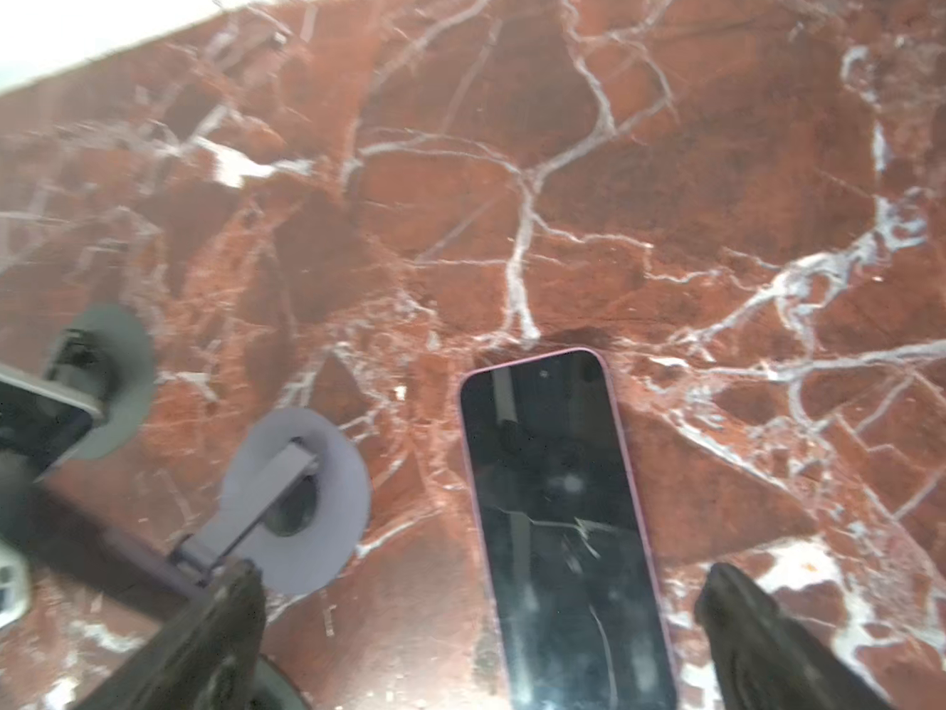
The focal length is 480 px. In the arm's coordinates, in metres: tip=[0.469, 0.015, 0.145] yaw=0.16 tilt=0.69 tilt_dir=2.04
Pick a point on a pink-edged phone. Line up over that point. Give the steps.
Pink-edged phone: pixel (565, 538)
Going straight down, the gripper lands at: (551, 486)
Offset right in the image ~ 0.006 m
Offset up in the image ~ -0.020 m
Image right, in the arm's axes = (cos(yaw), sin(yaw)) = (cos(0.16), sin(0.16)) = (0.987, 0.159)
Image up, in the arm's axes = (-sin(yaw), cos(yaw)) = (-0.159, 0.987)
Move = offset right * image right + offset up * image up = 0.006 * (0.987, 0.159) + (-0.020) * (-0.159, 0.987) = (0.009, -0.019) m
New position = tip + move = (0.469, 0.015) + (0.009, -0.019) = (0.478, -0.004) m
Distance to move = sqrt(0.009**2 + (-0.019)**2) = 0.021 m
Lined up already (within 0.02 m)? 0.021 >= 0.02, so no
